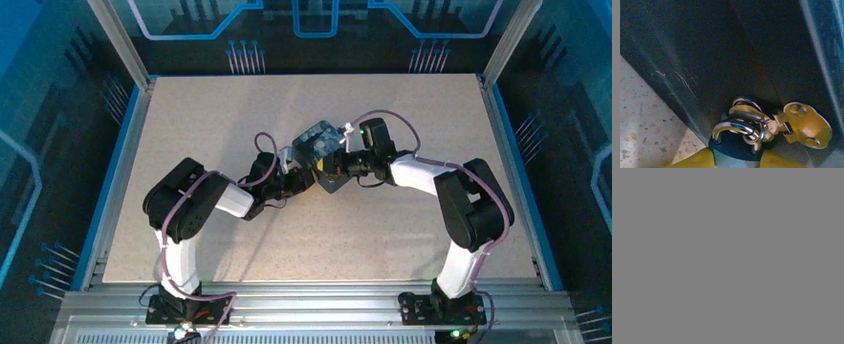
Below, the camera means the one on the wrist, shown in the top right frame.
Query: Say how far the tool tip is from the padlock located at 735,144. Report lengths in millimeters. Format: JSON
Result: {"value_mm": 15}
